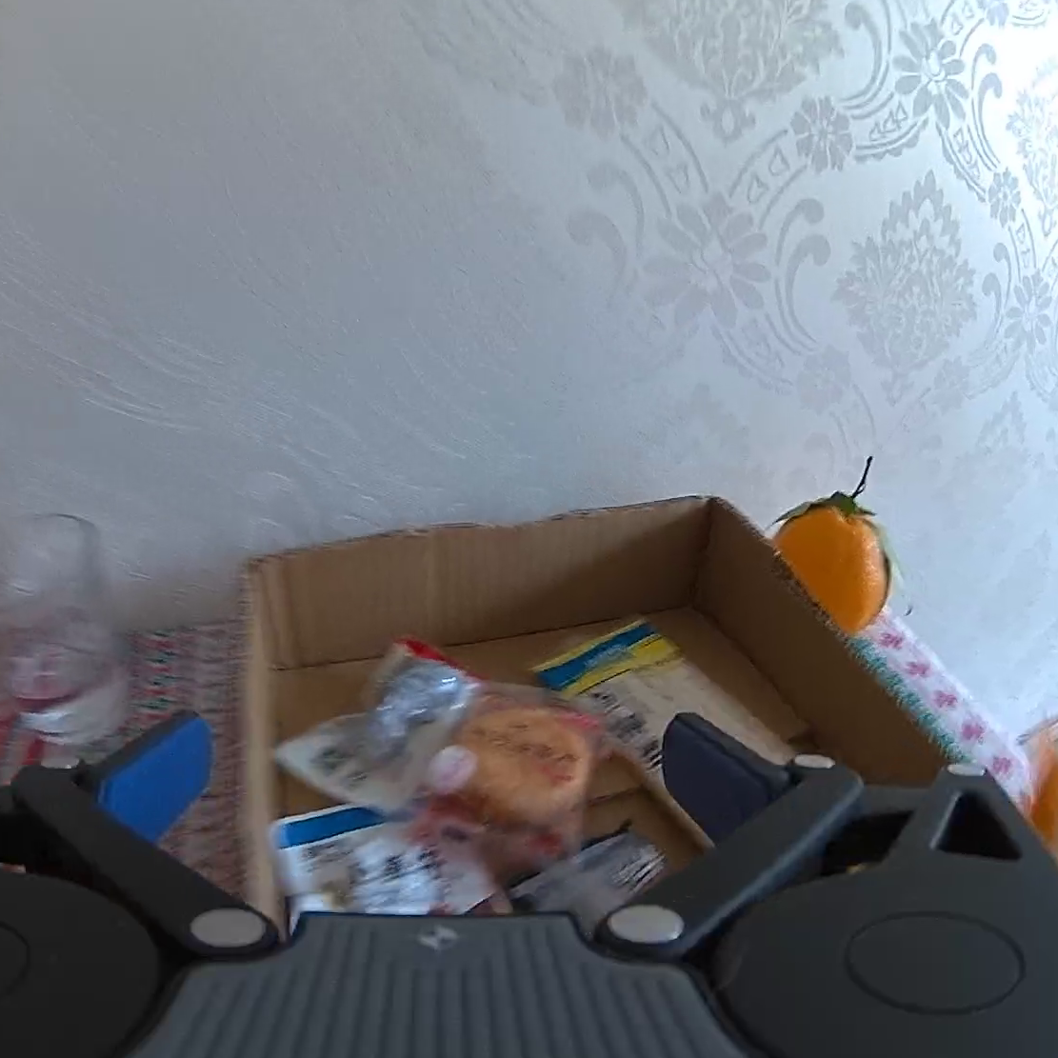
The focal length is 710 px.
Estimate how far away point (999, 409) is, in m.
0.458
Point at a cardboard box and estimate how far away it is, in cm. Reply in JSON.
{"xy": [505, 596], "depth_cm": 36.5}
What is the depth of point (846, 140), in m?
0.320
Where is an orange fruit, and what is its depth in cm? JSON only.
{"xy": [833, 545], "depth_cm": 35.6}
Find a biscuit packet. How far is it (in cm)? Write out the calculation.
Location: (505, 790)
Edge pixels: (431, 761), (585, 800)
Size in the image = sqrt((585 - 431)^2 + (800 - 761)^2) = 159 px
Real size: about 6.2 cm
Depth = focal length * real size / size in the image = 710 * 6.2 / 159 = 27.7 cm
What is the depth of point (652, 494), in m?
0.420
